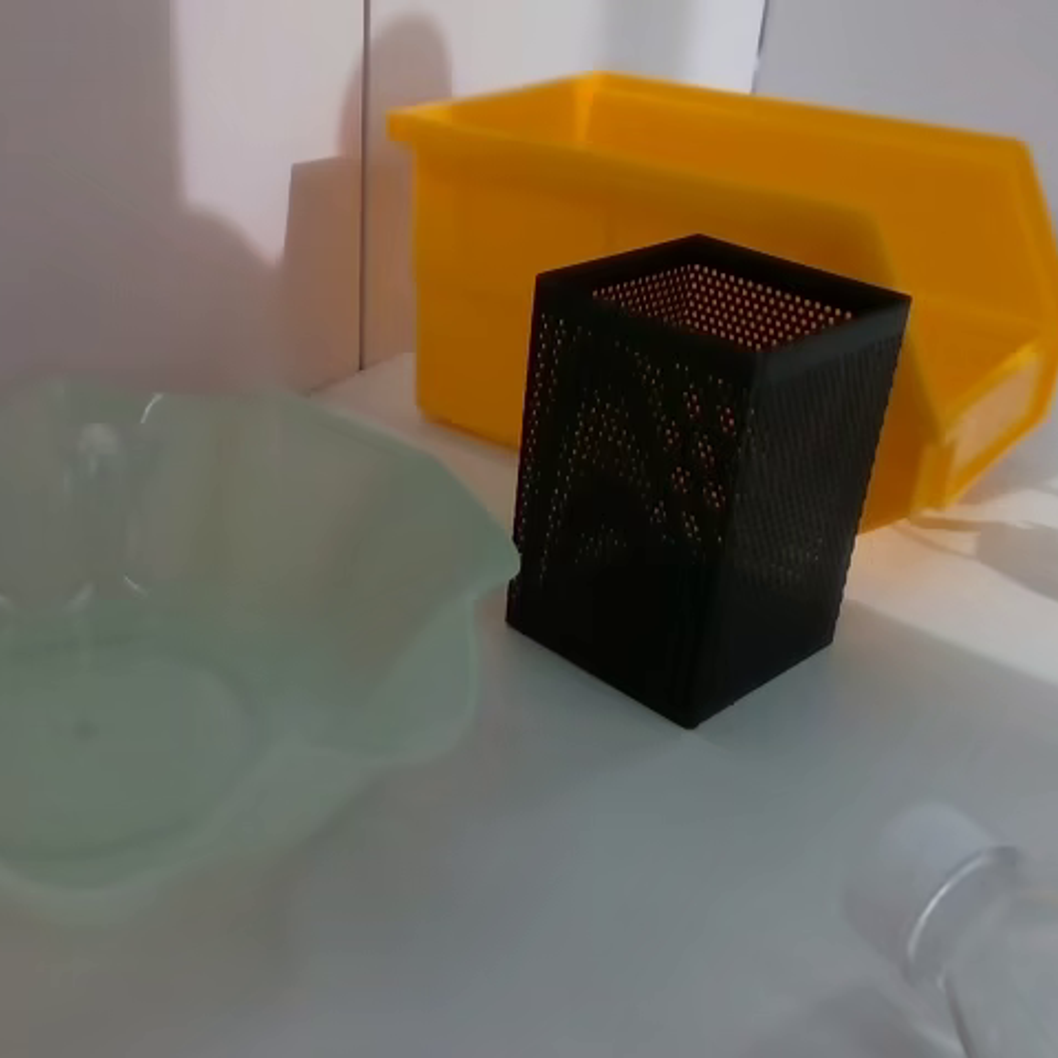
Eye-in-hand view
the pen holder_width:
9.8 cm
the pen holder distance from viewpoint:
33.2 cm
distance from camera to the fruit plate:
38.1 cm
